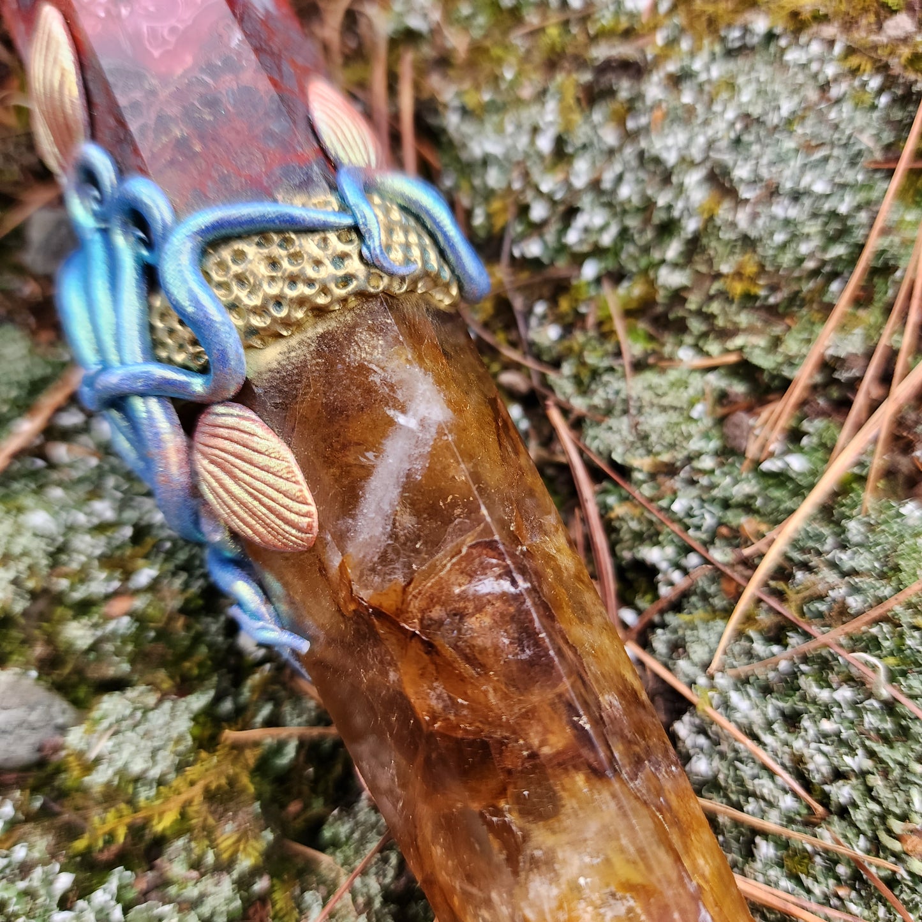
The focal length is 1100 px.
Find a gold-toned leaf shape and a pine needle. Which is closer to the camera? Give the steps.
Gold-toned leaf shape: at (252, 478), depth ≈ 9.7 cm
Pine needle: at (588, 513), depth ≈ 12.3 cm
Comparison: 9.7 < 12.3
Answer: gold-toned leaf shape
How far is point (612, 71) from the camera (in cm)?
12.1
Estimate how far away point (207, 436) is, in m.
0.097
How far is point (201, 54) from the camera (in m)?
0.096
